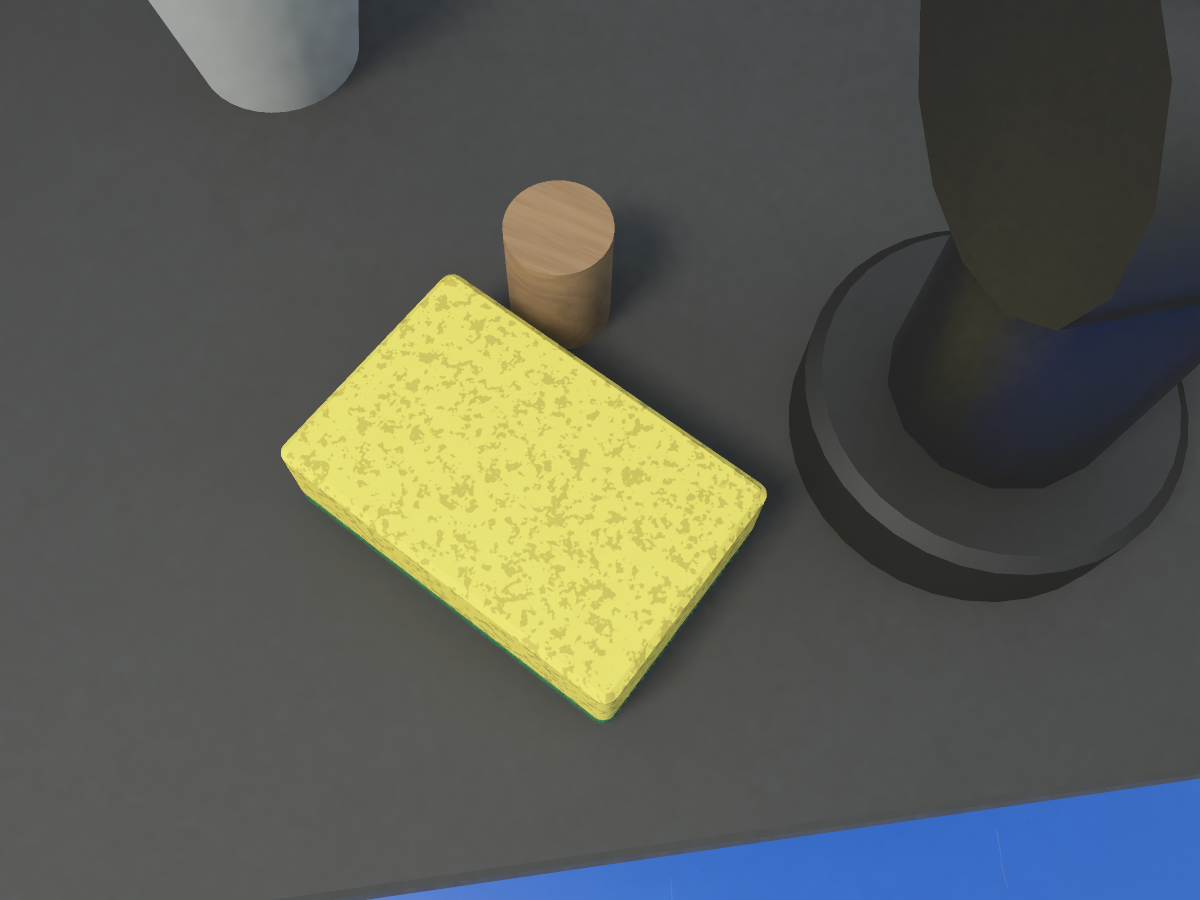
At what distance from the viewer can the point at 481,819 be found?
0.307 meters

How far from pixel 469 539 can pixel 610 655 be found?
48 mm

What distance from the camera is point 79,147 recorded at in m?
0.389

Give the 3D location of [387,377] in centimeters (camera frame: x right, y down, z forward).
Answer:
(-5.9, -2.0, 32.0)

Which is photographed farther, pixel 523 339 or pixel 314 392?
pixel 314 392

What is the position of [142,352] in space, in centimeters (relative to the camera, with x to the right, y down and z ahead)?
(-14.4, -3.1, 36.0)

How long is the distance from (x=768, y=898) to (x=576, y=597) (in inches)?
36.58

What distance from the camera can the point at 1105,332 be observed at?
0.234 m

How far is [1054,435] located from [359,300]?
21.3cm

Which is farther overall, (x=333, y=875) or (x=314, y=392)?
(x=314, y=392)

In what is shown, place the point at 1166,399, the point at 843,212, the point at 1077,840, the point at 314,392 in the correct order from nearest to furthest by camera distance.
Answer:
the point at 1166,399 < the point at 314,392 < the point at 843,212 < the point at 1077,840

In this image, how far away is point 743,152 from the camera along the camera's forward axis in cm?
39.4

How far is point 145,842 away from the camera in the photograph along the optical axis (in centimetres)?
30.3

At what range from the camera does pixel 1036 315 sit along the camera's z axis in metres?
0.204

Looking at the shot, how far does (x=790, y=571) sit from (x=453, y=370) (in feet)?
0.374

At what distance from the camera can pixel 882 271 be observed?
336 mm

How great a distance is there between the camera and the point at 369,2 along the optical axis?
16.41 inches
